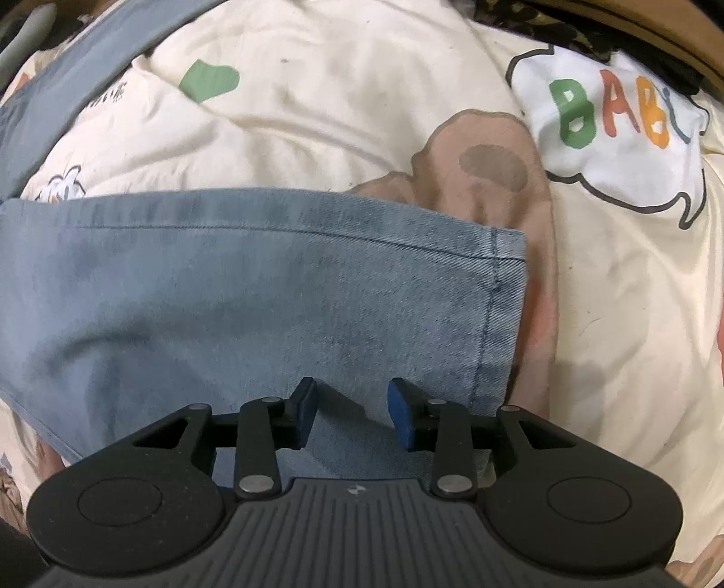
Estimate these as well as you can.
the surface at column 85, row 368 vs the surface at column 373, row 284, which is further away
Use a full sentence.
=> Between the surface at column 85, row 368 and the surface at column 373, row 284, the more distant from the lens is the surface at column 85, row 368.
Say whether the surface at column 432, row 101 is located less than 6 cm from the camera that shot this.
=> no
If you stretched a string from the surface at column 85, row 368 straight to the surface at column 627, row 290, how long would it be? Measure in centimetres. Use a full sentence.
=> In the real scene, the surface at column 85, row 368 and the surface at column 627, row 290 are separated by 38.7 cm, point to point.
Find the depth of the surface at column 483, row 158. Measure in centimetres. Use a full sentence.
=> Relative to the camera, the surface at column 483, row 158 sits at a depth of 15.4 cm.
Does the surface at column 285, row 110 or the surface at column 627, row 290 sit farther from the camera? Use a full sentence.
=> Of the surface at column 285, row 110 and the surface at column 627, row 290, the one with the larger depth is the surface at column 285, row 110.
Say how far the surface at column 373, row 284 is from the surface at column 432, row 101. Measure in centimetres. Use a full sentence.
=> From the surface at column 373, row 284 to the surface at column 432, row 101 it is 11.0 cm.
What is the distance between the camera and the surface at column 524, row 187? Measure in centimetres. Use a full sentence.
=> Seen from the camera, the surface at column 524, row 187 lies at a depth of 15.0 cm.
